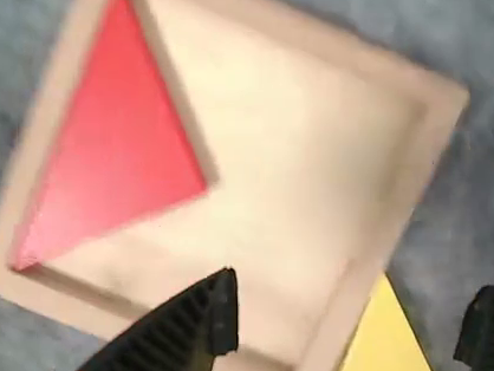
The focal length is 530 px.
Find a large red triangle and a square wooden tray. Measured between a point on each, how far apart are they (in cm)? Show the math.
Large red triangle: pixel (123, 161), depth ~ 17.3 cm
Square wooden tray: pixel (319, 131), depth ~ 17.5 cm
Offset across the image ~ 6.4 cm
Depth offset = 17.5 - 17.3 = 0.2 cm
Total distance = sqrt(offset across the image**2 + depth offset**2) = sqrt(6.4**2 + 0.2**2) = 6.4 cm
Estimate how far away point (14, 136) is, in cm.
17.8
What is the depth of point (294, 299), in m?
0.184
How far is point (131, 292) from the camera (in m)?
0.183
